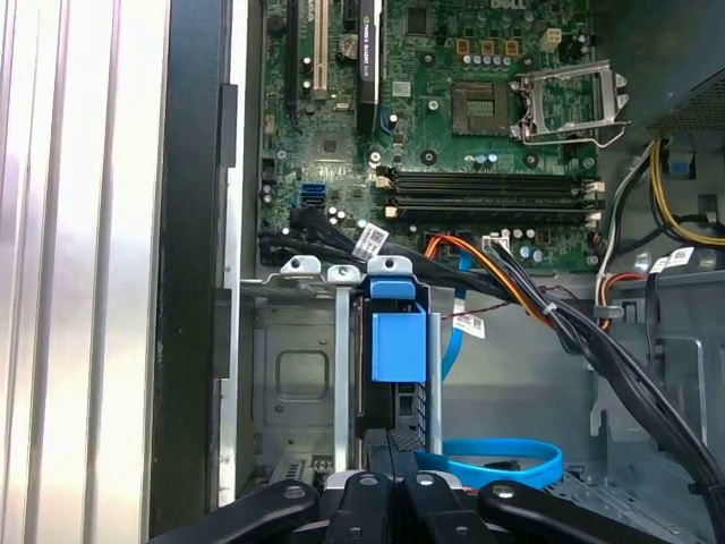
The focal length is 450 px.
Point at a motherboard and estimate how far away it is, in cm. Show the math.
Location: (393, 107)
Edge pixels: (263, 136), (580, 136)
Span in the image = 580 - 263 = 317 px
Actual span ≈ 22.7 cm
Distance = focal length × actual span / span in the image = 450 × 22.7 / 317 = 32.2 cm
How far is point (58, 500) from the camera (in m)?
0.310
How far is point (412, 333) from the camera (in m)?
0.172
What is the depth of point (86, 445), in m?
0.313
